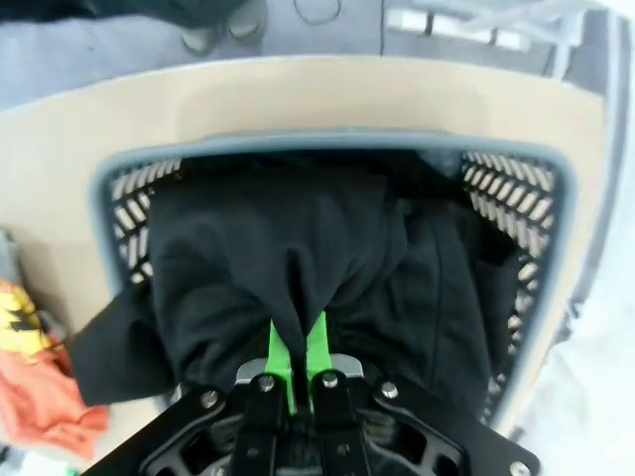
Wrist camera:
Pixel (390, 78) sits 234mm from the camera.
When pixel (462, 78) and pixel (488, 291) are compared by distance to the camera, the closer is pixel (488, 291).
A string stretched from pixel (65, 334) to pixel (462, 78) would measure 460mm.
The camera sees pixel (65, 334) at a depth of 328mm.
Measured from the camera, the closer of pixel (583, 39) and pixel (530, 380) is pixel (530, 380).
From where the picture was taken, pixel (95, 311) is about 314mm away.
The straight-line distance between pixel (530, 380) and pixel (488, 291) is 291mm.
